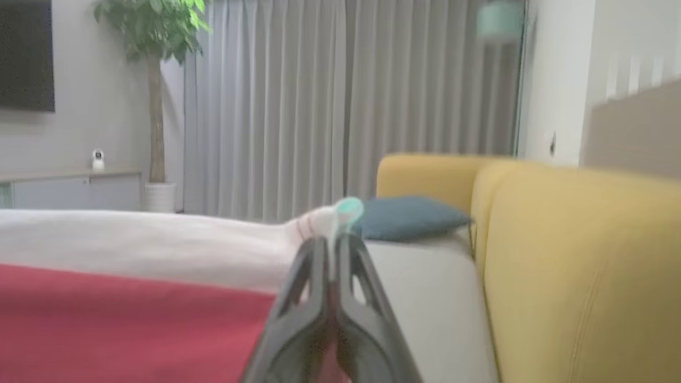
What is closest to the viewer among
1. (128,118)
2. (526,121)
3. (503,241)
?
(503,241)

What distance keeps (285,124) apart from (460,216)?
8.371 ft

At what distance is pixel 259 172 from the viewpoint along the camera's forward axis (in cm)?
414.7

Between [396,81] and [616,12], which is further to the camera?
[396,81]

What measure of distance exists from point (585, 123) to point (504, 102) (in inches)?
79.85

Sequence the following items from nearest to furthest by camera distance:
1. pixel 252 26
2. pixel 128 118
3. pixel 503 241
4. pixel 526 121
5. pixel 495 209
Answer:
pixel 503 241, pixel 495 209, pixel 526 121, pixel 128 118, pixel 252 26

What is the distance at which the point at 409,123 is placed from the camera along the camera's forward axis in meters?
3.784

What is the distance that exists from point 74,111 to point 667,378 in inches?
136.77

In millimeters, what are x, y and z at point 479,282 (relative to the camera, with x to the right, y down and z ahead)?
(416, 273, 1320)

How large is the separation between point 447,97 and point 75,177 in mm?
2796

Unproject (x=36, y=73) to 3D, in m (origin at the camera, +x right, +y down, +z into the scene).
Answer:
(-1.877, -0.728, 2.676)

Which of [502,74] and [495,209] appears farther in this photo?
[502,74]

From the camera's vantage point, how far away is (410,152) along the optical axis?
3.802 m

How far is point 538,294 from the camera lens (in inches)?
23.40

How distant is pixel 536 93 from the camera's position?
9.017 ft

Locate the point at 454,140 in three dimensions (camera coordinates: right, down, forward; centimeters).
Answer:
(93.8, -41.5, 370.1)

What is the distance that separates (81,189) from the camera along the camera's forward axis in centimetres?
269.1

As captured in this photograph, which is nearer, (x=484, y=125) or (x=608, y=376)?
(x=608, y=376)

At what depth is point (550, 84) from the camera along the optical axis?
7.631ft

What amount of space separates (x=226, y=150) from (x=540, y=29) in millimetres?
2791

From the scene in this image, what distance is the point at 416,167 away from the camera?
2.923 m

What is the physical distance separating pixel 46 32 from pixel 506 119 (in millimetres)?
3308

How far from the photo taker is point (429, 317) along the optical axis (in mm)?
953
